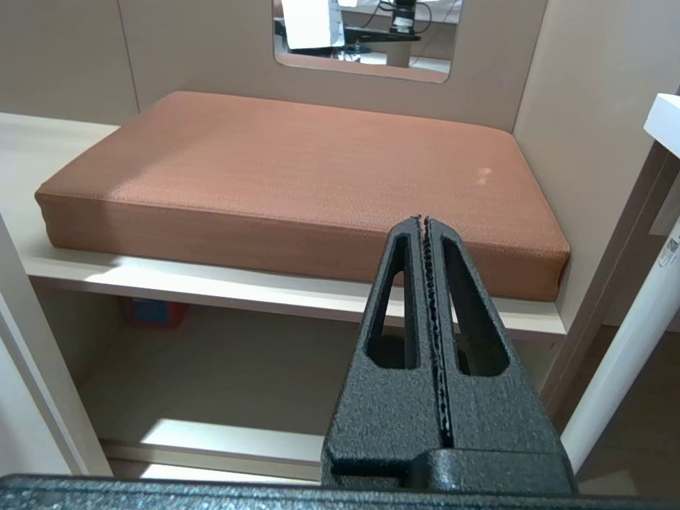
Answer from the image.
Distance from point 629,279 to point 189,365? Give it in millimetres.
Approximately 758 millimetres.

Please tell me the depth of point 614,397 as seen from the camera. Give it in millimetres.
Approximately 486 millimetres.

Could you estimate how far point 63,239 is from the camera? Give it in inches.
Approximately 24.1 inches.

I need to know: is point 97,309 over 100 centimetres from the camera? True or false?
False.

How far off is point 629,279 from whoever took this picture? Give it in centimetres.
Approximately 47.5 centimetres.

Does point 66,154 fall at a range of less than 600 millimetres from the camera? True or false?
False.

